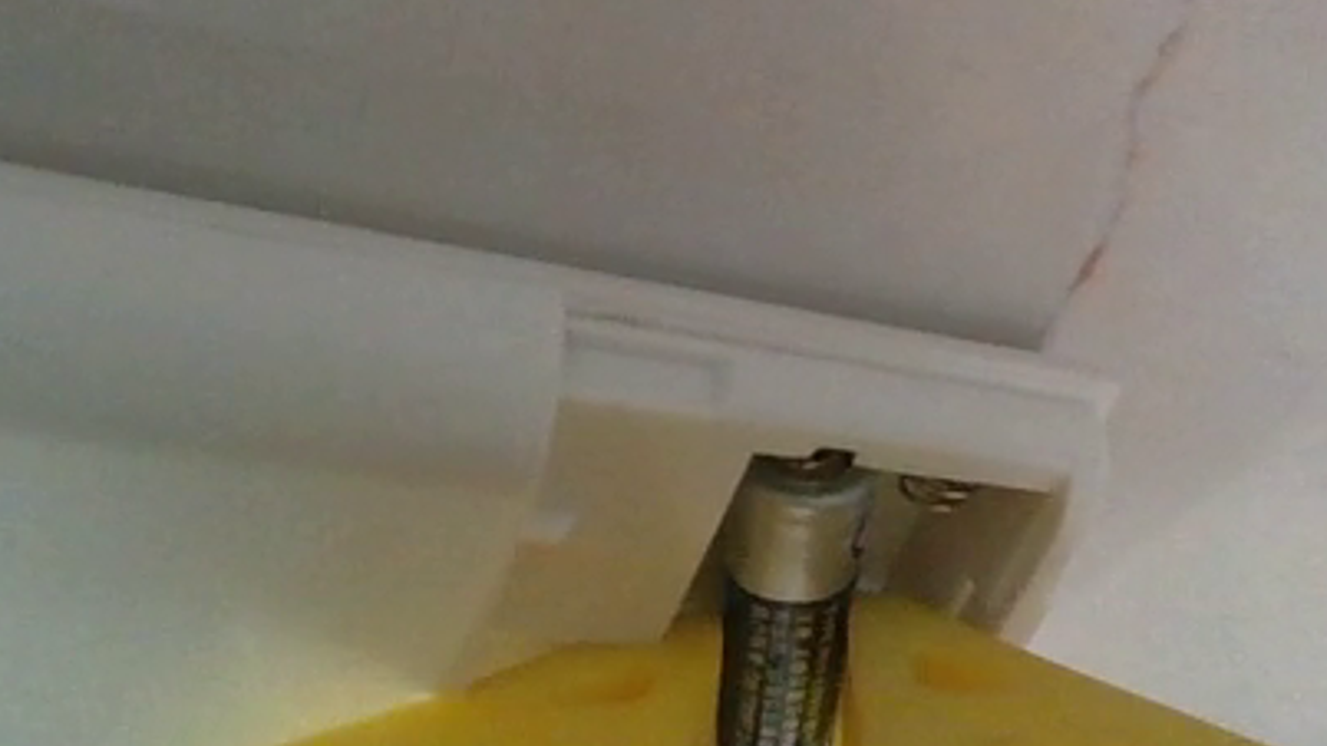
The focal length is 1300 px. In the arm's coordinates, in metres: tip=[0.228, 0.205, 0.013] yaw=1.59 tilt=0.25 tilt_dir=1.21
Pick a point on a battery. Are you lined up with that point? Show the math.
Battery: at (787, 711)
Where the gripper would land: (774, 665)
Offset right in the picture ≈ -0.001 m
Offset up in the picture ≈ 0.001 m
Picture right, in the arm's axes = (cos(yaw), sin(yaw)) = (cos(1.59), sin(1.59)) = (-0.019, 1.000)
Picture up, in the arm's axes = (-sin(yaw), cos(yaw)) = (-1.000, -0.019)
Move = offset right · picture right + offset up · picture up = -0.001 · (-0.019, 1.000) + 0.001 · (-1.000, -0.019) = (-0.001, -0.001) m
Target = tip + move = (0.228, 0.205) + (-0.001, -0.001) = (0.227, 0.204) m
Length of the move = √((-0.001)² + (-0.001)²) = 0.001 m
Lined up (within 0.02 m)? 0.001 < 0.02, so yes
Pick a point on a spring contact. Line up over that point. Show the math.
Spring contact: at (932, 490)
Where the gripper would land: (774, 665)
Offset right in the picture ≈ 0.010 m
Offset up in the picture ≈ 0.015 m
Picture right, in the arm's axes = (cos(yaw), sin(yaw)) = (cos(1.59), sin(1.59)) = (-0.019, 1.000)
Picture up, in the arm's axes = (-sin(yaw), cos(yaw)) = (-1.000, -0.019)
Move = offset right · picture right + offset up · picture up = 0.010 · (-0.019, 1.000) + 0.015 · (-1.000, -0.019) = (-0.015, 0.010) m
Target = tip + move = (0.228, 0.205) + (-0.015, 0.010) = (0.213, 0.215) m
Length of the move = √((-0.015)² + 0.010²) = 0.018 m
Lined up to begin with (within 0.02 m)? 0.018 < 0.02, so yes
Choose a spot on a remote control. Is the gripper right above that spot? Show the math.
Remote control: at (133, 496)
Where the gripper would land: (774, 665)
Offset right in the picture ≈ -0.034 m
Offset up in the picture ≈ 0.034 m
Picture right, in the arm's axes = (cos(yaw), sin(yaw)) = (cos(1.59), sin(1.59)) = (-0.019, 1.000)
Picture up, in the arm's axes = (-sin(yaw), cos(yaw)) = (-1.000, -0.019)
Move = offset right · picture right + offset up · picture up = -0.034 · (-0.019, 1.000) + 0.034 · (-1.000, -0.019) = (-0.033, -0.035) m
Target = tip + move = (0.228, 0.205) + (-0.033, -0.035) = (0.195, 0.170) m
Length of the move = √((-0.033)² + (-0.035)²) = 0.048 m
Lined up (within 0.02 m)? 0.048 ≥ 0.02, so no
